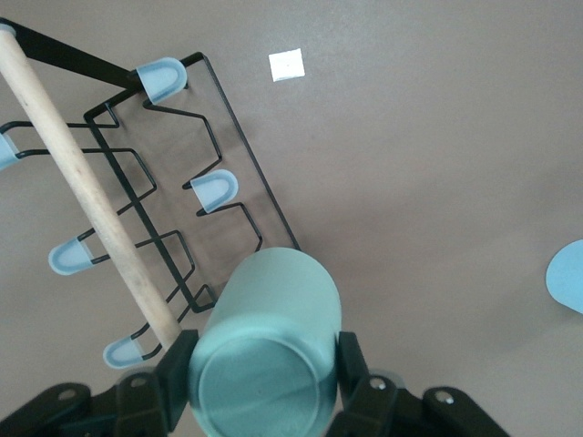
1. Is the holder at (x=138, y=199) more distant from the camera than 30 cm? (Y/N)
Y
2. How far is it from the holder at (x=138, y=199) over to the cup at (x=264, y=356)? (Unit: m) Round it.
0.28 m
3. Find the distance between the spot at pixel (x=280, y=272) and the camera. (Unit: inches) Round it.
7 in
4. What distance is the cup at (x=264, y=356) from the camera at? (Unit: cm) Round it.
12 cm
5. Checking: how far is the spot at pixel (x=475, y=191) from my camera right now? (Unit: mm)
347 mm
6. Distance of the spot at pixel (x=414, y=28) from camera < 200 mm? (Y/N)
N
